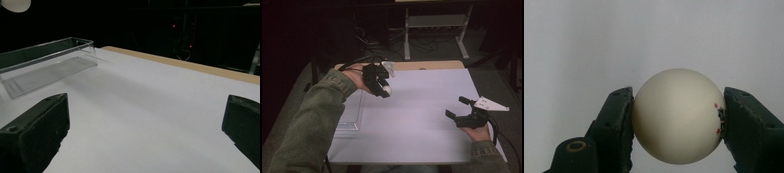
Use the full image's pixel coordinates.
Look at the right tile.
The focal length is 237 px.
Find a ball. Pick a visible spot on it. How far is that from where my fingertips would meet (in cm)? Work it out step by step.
Where the fingertips would meet: pixel (678, 107), depth ≈ 11.4 cm
Ball: pixel (677, 116), depth ≈ 7.8 cm
Ahead = object depth − fingertip depth = 7.8 − 11.4 = -3.6 cm
Right of the fingertips ≈ -0.3 cm
Down from the fingertips ≈ 0.1 cm
Distance = √(ahead² + right² + down²) = √((-3.6)² + (-0.3)² + 0.1²) = 3.6 cm
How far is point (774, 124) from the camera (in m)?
0.06
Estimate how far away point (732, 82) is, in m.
0.30
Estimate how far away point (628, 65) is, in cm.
31.7
